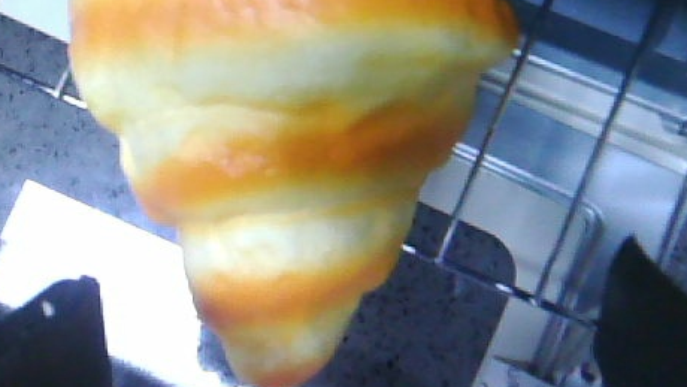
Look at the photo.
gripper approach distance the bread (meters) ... 0.015
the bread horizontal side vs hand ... left
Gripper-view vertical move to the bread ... up
